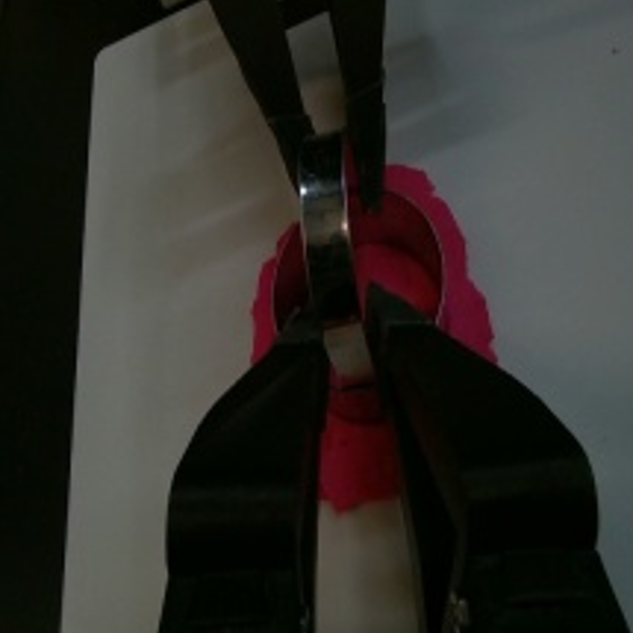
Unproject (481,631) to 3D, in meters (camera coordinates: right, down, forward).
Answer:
(0.025, 0.036, 0.070)

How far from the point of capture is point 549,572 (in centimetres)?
7.0

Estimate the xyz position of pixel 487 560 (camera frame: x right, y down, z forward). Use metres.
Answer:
(0.026, 0.028, 0.071)

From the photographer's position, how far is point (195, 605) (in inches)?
2.72

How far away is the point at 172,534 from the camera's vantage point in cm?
7.2

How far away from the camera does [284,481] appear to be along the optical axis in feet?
0.242

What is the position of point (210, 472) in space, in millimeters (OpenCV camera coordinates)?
(-17, 19, 75)

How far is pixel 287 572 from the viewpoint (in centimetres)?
7.2

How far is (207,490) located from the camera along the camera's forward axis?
73mm

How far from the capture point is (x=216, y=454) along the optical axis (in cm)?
7.9

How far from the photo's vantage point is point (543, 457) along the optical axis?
0.242ft

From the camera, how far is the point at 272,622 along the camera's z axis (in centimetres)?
6.7
